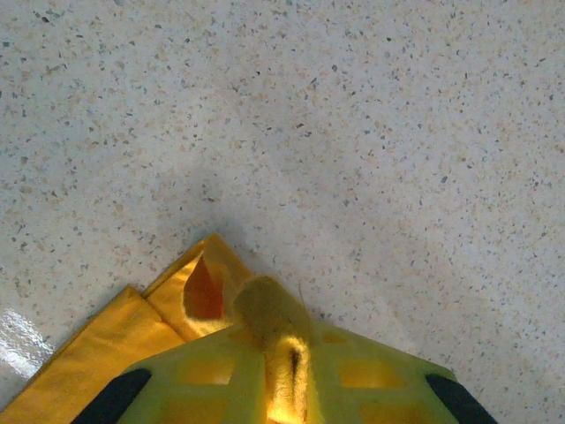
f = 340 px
Roughly how much farther back than the fabric located at (265,309) is the surface at (171,69), in centimeters? Reply in plain English.
=> About 9.0 centimeters.
Roughly how much farther back than the surface at (270,134) is the surface at (480,170), in centimeters? Reply in plain English.
=> About 3.8 centimeters.
Roughly how much farther back than the surface at (107,337) is the surface at (482,336), in centimeters? Reply in plain English.
=> About 6.8 centimeters.
the depth at the surface at (93,285), in centimeters? Reply in plain English.
=> Maybe 16.9 centimeters.
How far away does the surface at (5,224) sit from the point where this was shot, in centimeters? Reply in plain English.
=> Depth: 15.8 centimeters.
how far is it the fabric located at (265,309) to the surface at (171,69)
Use centimeters. Reply in plain English.
=> Best guess: 14.1 centimeters.
